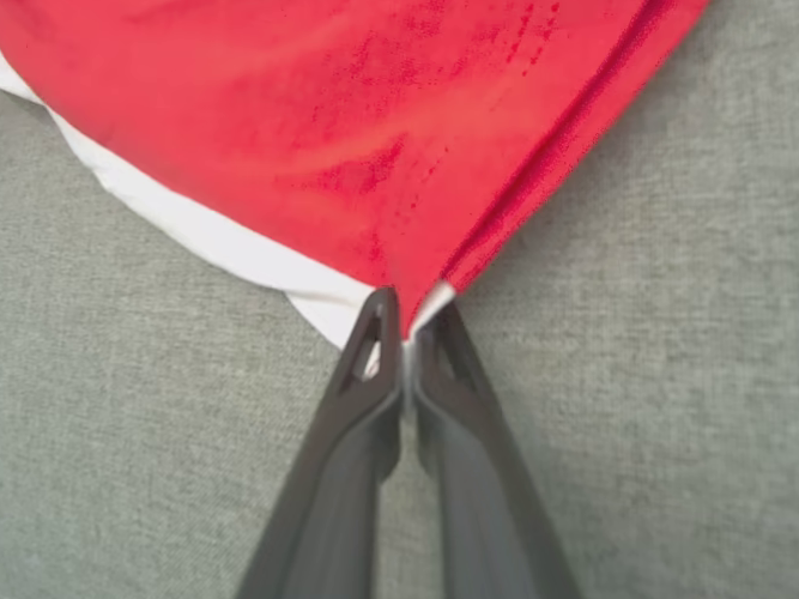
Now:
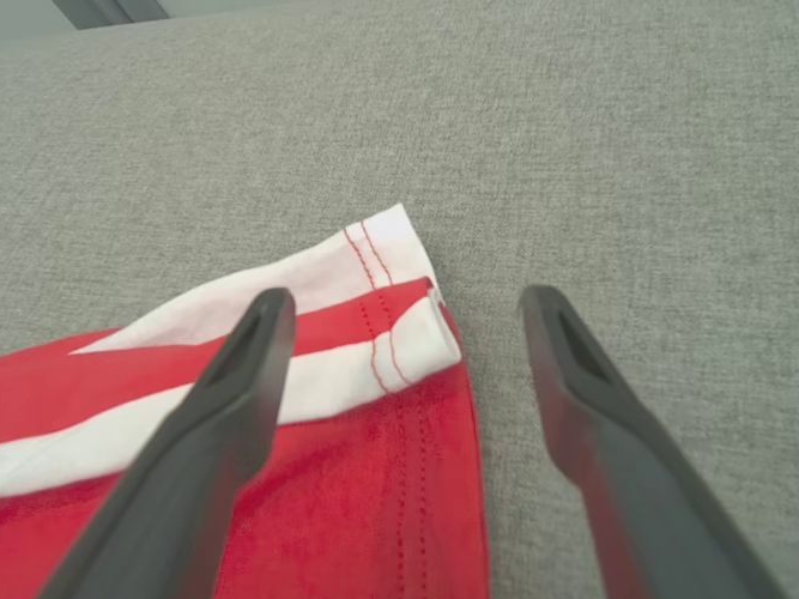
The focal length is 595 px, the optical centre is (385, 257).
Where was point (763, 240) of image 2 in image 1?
out of view
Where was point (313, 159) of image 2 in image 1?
out of view
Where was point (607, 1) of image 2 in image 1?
out of view
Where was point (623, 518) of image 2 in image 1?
on the gripper
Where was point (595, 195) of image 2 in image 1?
out of view
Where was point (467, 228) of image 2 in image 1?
out of view
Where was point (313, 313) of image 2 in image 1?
out of view
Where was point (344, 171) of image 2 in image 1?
out of view
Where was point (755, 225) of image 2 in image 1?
out of view
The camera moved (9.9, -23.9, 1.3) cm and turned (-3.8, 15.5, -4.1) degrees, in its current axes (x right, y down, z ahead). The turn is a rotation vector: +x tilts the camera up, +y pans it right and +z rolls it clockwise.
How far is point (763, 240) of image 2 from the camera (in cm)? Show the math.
In image 1: out of view, so can't triangulate
Estimated depth ≈ 13.5 cm
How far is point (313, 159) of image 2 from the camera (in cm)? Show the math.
In image 1: out of view, so can't triangulate
Estimated depth ≈ 17.5 cm
